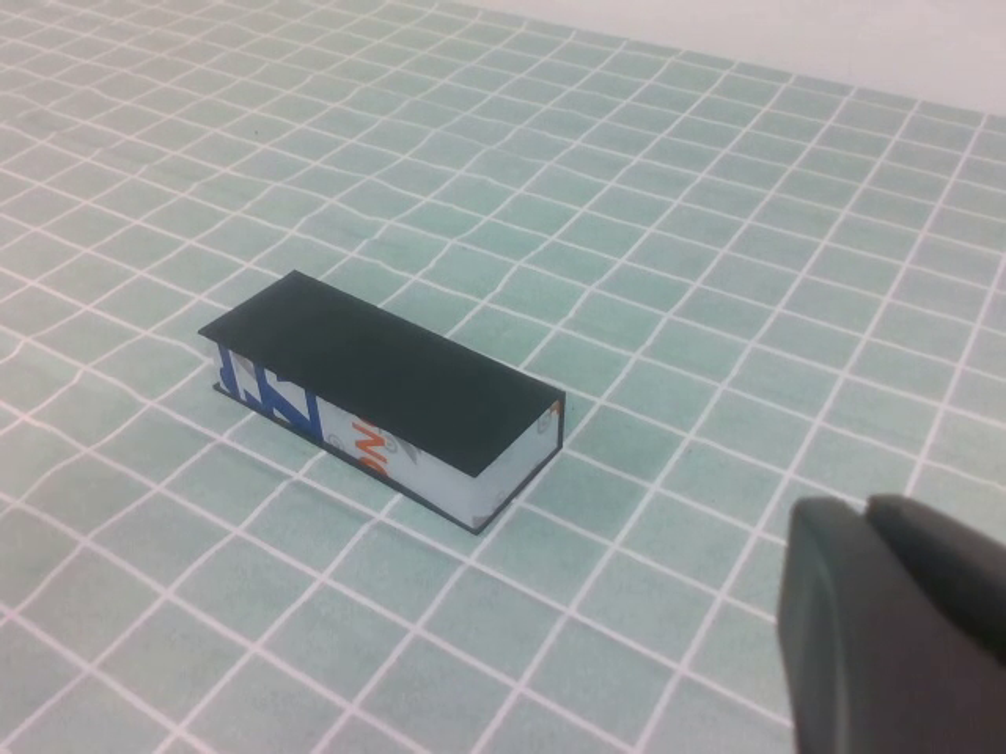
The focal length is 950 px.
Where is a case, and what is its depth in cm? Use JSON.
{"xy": [381, 398], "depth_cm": 43.2}
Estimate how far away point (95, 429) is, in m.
0.471
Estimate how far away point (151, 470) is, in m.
0.449
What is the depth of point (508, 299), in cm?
55.6
